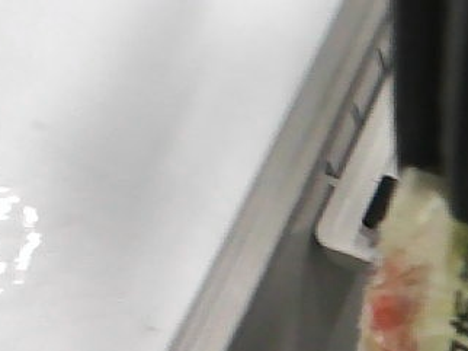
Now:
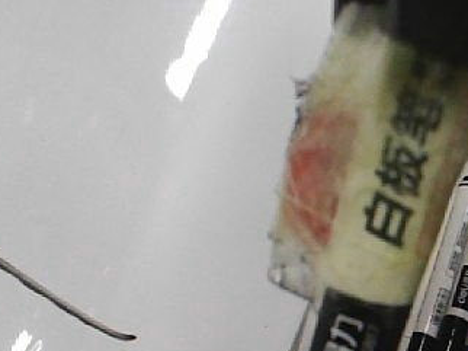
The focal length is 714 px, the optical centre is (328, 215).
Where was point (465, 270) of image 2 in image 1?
hidden
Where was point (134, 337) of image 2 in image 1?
moved
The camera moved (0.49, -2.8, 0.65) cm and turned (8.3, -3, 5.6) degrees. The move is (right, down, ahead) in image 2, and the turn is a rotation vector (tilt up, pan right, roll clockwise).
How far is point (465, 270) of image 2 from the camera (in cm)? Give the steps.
Match in image 1: hidden, so can't triangulate
Estimated depth ≈ 42.6 cm
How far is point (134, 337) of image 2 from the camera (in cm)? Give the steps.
Match in image 1: it moved, so can't triangulate
Estimated depth ≈ 26.0 cm
